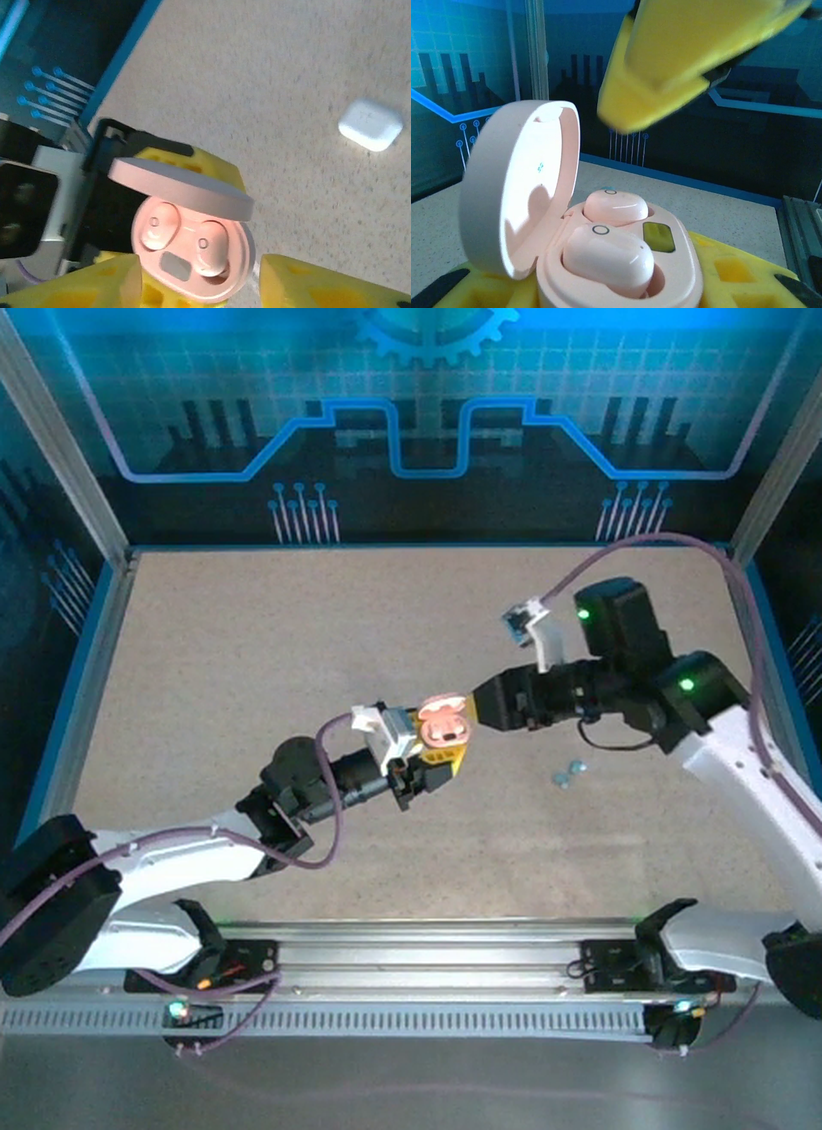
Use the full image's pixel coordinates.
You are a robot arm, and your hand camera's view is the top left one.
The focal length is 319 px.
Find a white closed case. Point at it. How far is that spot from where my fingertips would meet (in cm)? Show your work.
Where the fingertips would meet: at (200, 270), depth ≈ 9.3 cm
White closed case: at (370, 124), depth ≈ 33.0 cm
Forward = object depth - fingertip depth = 33.0 - 9.3 = 23.7 cm
Right of the fingertips ≈ 18.2 cm
Down from the fingertips ≈ -6.3 cm
Distance = √(forward² + right² + down²) = √(23.7² + 18.2² + (-6.3)²) = 30.5 cm
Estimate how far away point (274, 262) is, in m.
0.081
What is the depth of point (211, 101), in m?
0.508
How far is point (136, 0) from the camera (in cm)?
72.4
